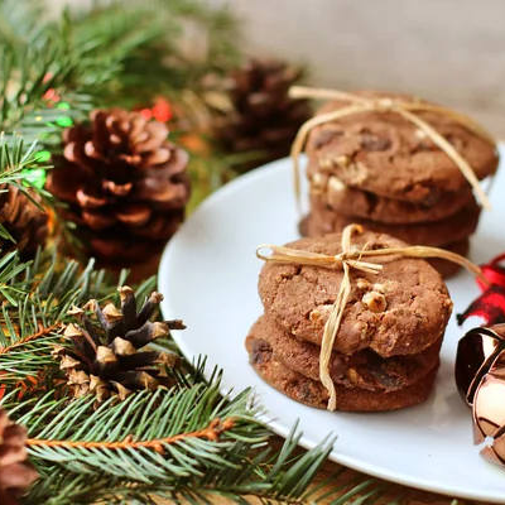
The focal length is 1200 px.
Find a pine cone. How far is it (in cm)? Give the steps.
Position in the image: (120, 186)
Edge pixels: (106, 110), (135, 264)
Size in the image = sqrt((135 - 106)^2 + (264 - 110)^2) = 157 px
Physical size ≈ 5.5 cm
Distance from the camera = focal length * physical size / size in the image = 1200 * 5.5 / 157 = 42.0 cm
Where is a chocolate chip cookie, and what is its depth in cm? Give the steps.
Position in the image: (397, 152)
Edge pixels: (308, 142), (498, 164)
Size in the image = sqrt((498 - 308)^2 + (164 - 142)^2) = 191 px
Physical size ≈ 6.7 cm
Distance from the camera = focal length * physical size / size in the image = 1200 * 6.7 / 191 = 42.1 cm
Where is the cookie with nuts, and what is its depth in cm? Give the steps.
Position in the image: (369, 306)
Edge pixels: (258, 285), (450, 311)
Size in the image = sqrt((450 - 258)^2 + (311 - 285)^2) = 194 px
Physical size ≈ 5.7 cm
Distance from the camera = focal length * physical size / size in the image = 1200 * 5.7 / 194 = 35.3 cm
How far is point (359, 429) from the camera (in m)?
0.358
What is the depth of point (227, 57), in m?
0.567
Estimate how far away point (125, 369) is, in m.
0.340
